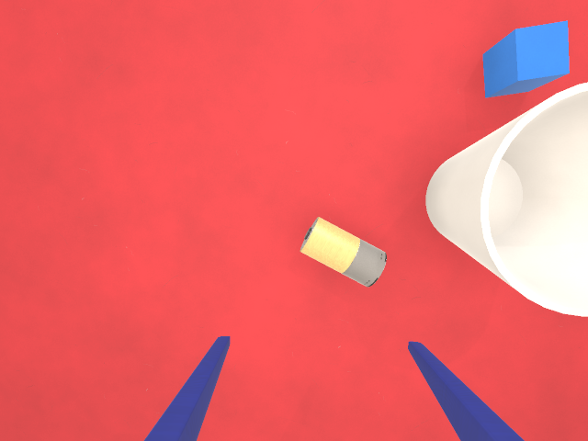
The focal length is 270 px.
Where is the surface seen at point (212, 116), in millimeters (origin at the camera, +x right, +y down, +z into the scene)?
(-56, -72, 185)

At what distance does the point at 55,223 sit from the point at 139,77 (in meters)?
0.122

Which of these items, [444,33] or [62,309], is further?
[62,309]

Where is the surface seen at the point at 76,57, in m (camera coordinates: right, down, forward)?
(-0.149, -0.112, 0.185)

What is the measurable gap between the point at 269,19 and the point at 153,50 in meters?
0.081

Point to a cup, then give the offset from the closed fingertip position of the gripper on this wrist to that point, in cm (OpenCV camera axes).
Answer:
(525, 202), offset (14.1, -6.4, 6.2)

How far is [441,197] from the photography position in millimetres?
153

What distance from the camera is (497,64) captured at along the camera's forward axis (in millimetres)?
163

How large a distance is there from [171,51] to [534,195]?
10.02 inches

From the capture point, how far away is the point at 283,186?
0.618ft

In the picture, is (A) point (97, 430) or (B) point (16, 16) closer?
(B) point (16, 16)

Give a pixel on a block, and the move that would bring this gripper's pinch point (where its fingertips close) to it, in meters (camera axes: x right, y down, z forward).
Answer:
[526, 59], offset (0.117, -0.141, 0.033)

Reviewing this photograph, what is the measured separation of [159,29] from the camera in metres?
0.181

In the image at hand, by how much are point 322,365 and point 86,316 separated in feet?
0.597

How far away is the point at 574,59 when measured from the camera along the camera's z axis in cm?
17.2

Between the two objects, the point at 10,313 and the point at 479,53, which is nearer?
the point at 479,53

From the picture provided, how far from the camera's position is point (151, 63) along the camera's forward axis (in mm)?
183

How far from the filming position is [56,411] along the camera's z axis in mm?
214

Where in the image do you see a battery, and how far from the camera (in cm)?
(344, 252), 16.5 cm

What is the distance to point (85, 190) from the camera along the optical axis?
194mm
